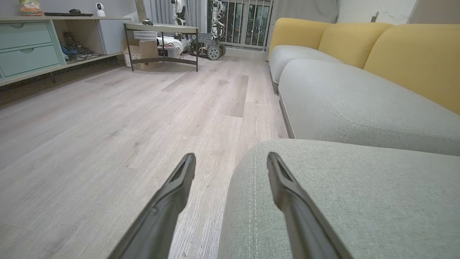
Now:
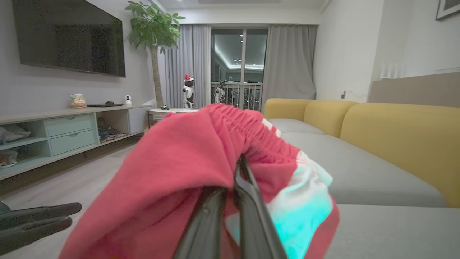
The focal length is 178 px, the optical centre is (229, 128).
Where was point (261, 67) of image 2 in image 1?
out of view
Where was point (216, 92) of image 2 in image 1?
[214, 6]
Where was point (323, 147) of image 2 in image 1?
[348, 76]
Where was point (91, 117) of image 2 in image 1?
[48, 26]
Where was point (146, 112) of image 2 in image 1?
[123, 26]
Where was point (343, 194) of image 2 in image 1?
[384, 137]
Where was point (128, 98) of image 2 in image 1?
[99, 7]
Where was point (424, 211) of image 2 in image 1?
out of view
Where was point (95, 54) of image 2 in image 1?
out of view
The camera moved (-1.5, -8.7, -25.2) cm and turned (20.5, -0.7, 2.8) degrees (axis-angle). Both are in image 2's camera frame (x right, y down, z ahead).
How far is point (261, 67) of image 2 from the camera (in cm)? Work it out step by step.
Same point in image 1: out of view, so can't triangulate
Depth ~ 395.7 cm
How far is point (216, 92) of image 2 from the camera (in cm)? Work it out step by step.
Same point in image 1: (214, 6)
Lens distortion: small
Without the rotation = (214, 6) rotated by (-20.5, 0.7, -2.8) degrees = (215, 85)
Disparity in y = 85 - 92 = -7 px, too small to triangulate
Depth ~ 350.8 cm
